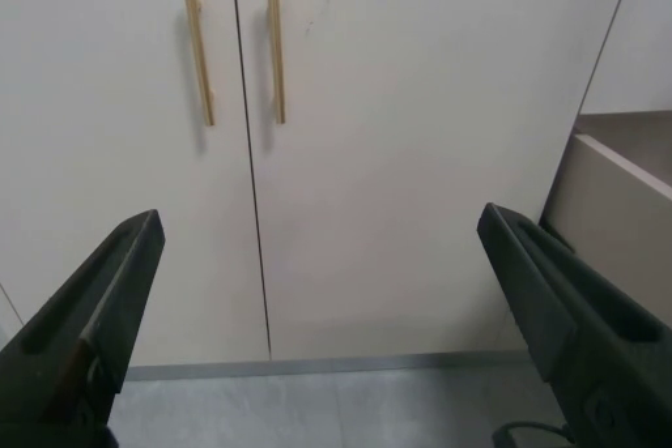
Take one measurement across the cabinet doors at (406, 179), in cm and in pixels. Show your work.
Physical span: about 40.4 cm
Edges: (255, 179), (552, 179)
Span in the image = 552 - 255 = 297 px
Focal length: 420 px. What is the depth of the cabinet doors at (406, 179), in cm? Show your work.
Distance = focal length * physical span / span in the image = 420 * 40.4 / 297 = 57.1 cm
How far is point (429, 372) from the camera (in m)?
0.807
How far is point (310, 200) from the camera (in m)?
0.566
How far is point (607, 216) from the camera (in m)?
0.504
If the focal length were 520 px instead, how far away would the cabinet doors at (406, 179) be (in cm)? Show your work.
Distance = focal length * physical span / span in the image = 520 * 40.4 / 297 = 70.7 cm
